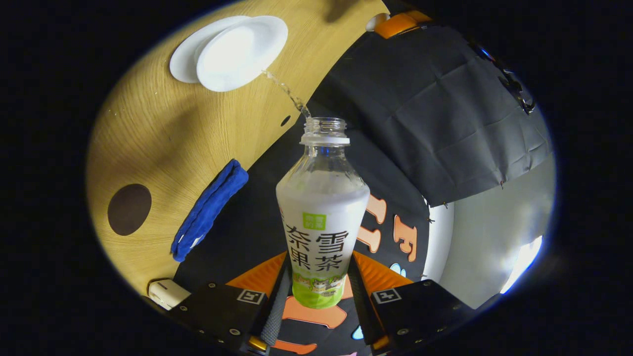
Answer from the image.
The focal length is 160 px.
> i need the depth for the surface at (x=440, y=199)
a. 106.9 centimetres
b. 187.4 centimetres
a
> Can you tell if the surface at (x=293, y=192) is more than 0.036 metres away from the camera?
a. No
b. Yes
b
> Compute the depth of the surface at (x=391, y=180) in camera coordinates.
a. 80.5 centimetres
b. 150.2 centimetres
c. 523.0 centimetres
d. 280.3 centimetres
a
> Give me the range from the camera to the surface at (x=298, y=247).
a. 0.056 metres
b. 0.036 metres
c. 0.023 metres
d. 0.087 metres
d
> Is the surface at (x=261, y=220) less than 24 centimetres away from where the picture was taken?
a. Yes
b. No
b
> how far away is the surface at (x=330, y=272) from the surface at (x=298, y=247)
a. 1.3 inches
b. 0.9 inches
a
